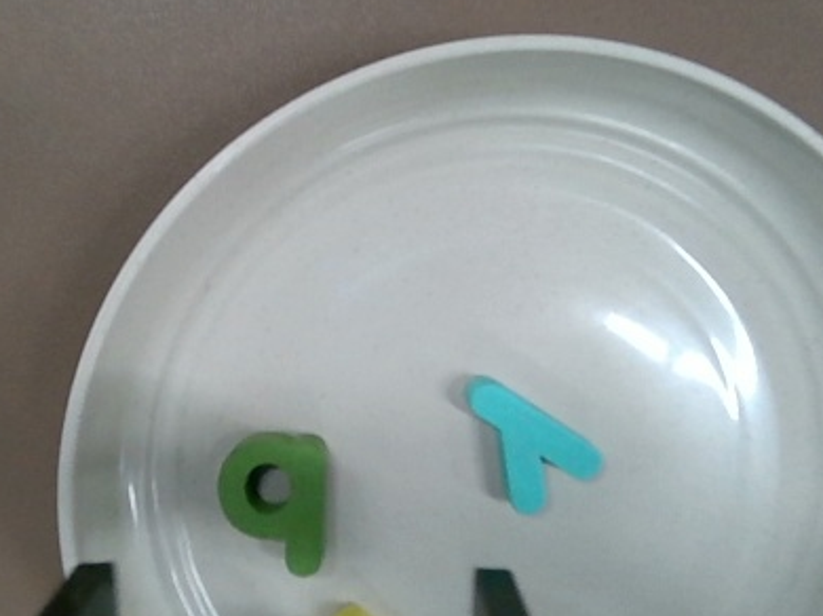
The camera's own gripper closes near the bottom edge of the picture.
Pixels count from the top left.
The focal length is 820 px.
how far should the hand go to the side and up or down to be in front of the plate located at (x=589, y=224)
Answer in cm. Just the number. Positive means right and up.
+6.5, +7.5
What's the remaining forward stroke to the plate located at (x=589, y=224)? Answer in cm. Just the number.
3.2
